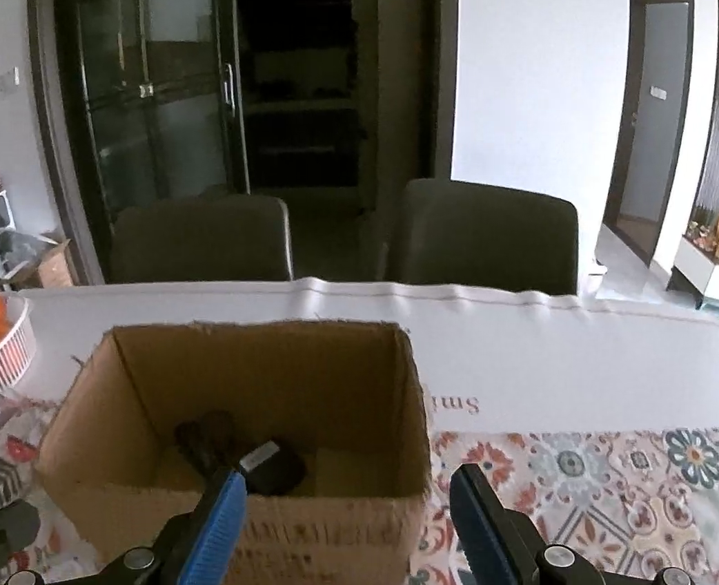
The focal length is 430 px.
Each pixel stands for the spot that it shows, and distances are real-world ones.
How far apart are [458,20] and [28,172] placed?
174.4 centimetres

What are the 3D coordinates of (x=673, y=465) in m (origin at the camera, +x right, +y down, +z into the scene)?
(0.353, 0.172, 0.347)

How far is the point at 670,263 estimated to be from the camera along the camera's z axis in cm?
231.2

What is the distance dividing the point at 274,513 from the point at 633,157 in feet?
12.55

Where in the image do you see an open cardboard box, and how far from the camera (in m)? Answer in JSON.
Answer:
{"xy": [319, 545], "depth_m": 0.195}

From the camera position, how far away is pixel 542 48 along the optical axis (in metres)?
1.12

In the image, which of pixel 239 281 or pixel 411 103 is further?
pixel 411 103

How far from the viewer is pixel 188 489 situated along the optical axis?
32.6 cm

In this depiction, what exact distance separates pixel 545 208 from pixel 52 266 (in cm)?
179.6

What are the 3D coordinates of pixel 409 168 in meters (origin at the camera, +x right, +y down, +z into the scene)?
(0.192, -0.481, 1.594)

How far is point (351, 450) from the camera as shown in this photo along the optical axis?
0.36 m

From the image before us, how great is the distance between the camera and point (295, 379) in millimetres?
322

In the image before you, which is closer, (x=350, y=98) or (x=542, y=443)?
(x=542, y=443)

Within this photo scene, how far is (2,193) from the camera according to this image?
1.36m

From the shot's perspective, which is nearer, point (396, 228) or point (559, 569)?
point (559, 569)

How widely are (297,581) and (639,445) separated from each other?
1.273ft

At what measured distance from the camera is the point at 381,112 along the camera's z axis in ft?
4.92

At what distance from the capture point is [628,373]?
48.1 cm
